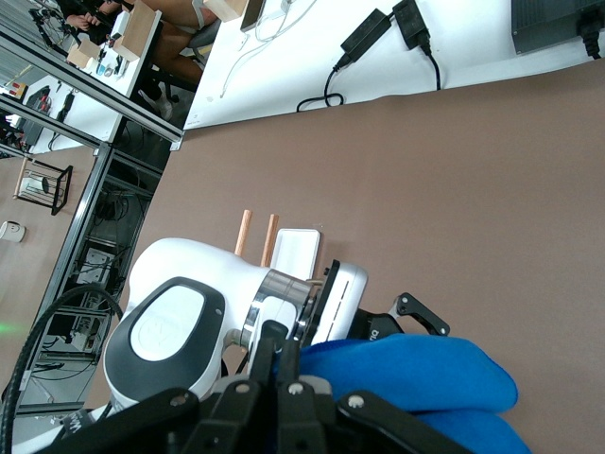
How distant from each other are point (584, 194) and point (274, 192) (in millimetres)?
579

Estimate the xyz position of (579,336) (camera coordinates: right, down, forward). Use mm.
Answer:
(331, 130, 437)

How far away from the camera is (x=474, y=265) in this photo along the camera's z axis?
1.760 ft

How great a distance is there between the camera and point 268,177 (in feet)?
2.894

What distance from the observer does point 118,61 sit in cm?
212.8

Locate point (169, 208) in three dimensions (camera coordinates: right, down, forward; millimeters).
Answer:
(-418, -61, 1128)

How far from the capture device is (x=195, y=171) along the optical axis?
3.613ft

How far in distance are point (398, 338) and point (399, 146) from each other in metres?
0.566

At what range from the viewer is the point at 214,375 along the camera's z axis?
249 mm

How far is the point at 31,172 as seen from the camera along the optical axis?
193.1cm

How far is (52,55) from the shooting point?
0.927 metres

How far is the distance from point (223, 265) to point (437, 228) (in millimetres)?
393

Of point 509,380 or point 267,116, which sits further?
point 267,116

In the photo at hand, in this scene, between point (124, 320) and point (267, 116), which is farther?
point (267, 116)

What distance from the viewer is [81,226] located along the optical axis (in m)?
1.739

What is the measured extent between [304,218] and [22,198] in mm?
1884

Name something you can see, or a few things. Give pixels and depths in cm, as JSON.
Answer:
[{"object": "towel", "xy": [426, 378], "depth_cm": 15.8}]

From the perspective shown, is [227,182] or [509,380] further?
[227,182]
